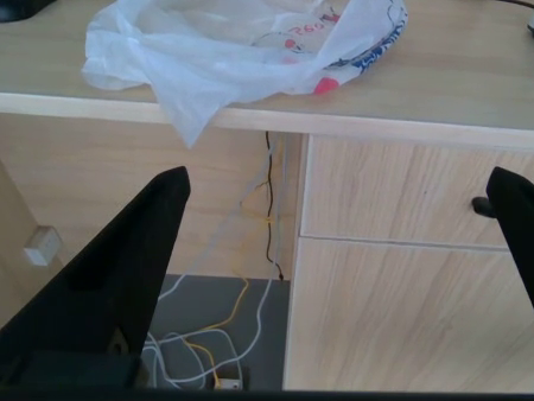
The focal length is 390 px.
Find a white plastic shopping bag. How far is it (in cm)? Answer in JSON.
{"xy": [272, 31], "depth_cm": 42.8}
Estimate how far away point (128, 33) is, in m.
0.28
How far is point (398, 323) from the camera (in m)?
0.53
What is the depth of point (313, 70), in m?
0.31
